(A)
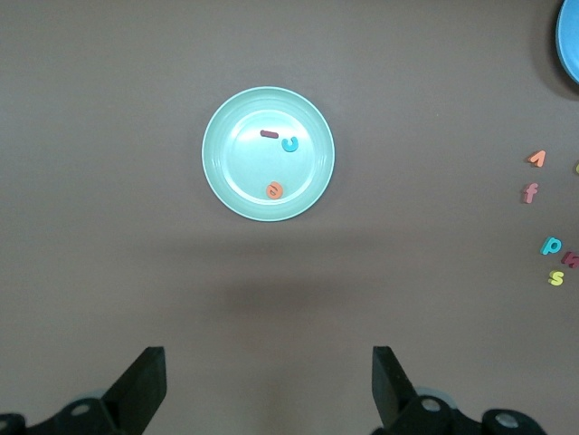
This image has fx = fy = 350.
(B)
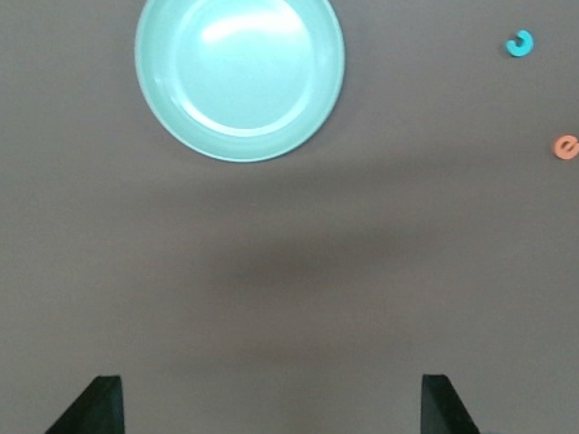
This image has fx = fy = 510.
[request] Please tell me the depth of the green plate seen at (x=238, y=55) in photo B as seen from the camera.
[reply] 0.494 m.
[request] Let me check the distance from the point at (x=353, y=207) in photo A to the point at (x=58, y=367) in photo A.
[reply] 0.562 m.
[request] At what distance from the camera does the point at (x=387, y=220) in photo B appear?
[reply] 0.543 m.
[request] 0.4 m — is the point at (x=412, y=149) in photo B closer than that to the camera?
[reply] No.
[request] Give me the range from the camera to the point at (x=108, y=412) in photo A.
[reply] 0.105 m.
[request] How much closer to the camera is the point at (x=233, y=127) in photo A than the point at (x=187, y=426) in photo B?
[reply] 0.092 m.
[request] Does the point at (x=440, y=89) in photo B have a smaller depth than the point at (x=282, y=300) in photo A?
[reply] Yes.
